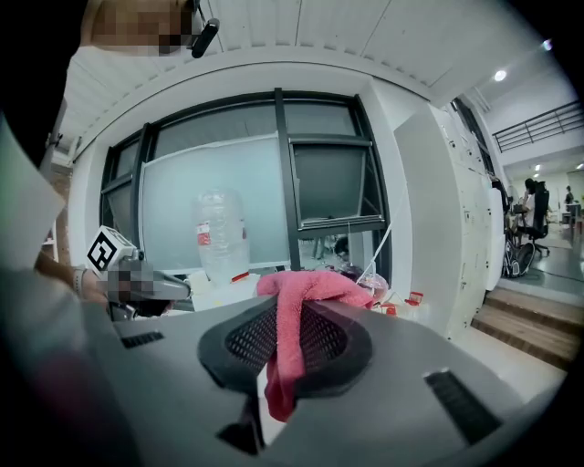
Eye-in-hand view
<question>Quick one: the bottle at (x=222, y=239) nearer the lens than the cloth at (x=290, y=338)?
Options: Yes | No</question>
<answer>No</answer>
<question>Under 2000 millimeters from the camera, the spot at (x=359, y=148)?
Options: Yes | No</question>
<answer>Yes</answer>
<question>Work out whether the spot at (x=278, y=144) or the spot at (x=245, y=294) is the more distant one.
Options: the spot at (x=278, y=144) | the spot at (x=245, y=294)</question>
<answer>the spot at (x=278, y=144)</answer>
